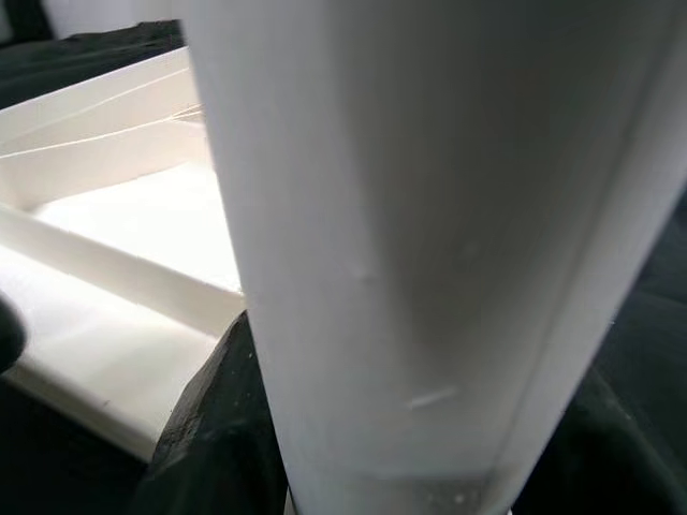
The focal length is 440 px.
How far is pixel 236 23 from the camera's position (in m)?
0.044

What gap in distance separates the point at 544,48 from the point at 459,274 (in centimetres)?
2.4

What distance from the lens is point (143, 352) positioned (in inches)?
6.38

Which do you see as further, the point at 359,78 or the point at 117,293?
the point at 117,293

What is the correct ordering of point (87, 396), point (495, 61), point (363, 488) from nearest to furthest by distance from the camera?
point (495, 61) → point (363, 488) → point (87, 396)

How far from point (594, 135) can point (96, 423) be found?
6.34 inches

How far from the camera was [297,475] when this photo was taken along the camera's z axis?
6.3 cm

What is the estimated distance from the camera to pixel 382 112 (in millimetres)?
42

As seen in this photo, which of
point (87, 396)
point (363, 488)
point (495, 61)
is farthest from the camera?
point (87, 396)

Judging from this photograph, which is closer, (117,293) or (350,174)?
(350,174)

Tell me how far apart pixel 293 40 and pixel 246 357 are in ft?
0.149

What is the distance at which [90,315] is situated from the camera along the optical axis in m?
0.177

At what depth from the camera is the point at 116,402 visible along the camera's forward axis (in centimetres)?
14.5

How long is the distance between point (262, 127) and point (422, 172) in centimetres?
1.8

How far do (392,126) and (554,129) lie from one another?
0.016m

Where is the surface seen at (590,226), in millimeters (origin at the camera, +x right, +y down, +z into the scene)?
(43, -4, 75)

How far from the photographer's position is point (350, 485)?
0.059 meters

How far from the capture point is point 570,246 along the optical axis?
0.179ft

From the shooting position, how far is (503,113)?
0.041 metres

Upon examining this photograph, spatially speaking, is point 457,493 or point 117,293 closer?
point 457,493

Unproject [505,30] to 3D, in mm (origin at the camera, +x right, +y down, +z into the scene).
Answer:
(14, -19, 37)

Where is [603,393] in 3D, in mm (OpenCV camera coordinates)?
(37, 20, 62)
